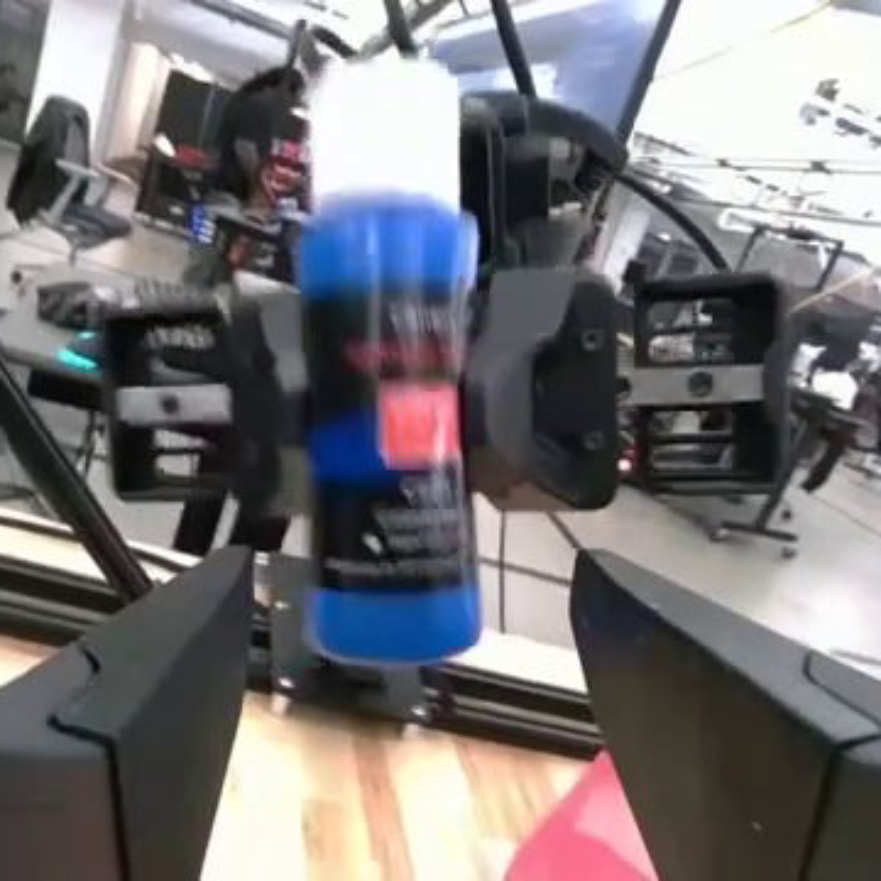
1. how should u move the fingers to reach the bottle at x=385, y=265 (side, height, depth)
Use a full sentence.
Getting the fingertips onto the bottle at x=385, y=265 requires moving 0 centimetres left, 4 centimetres up and 3 centimetres forward.
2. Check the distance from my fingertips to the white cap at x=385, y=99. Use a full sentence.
The distance separating the white cap at x=385, y=99 from the fingertips is 8 centimetres.
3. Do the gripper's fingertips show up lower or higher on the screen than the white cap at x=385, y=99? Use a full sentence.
The gripper's fingertips are lower in the camera image.
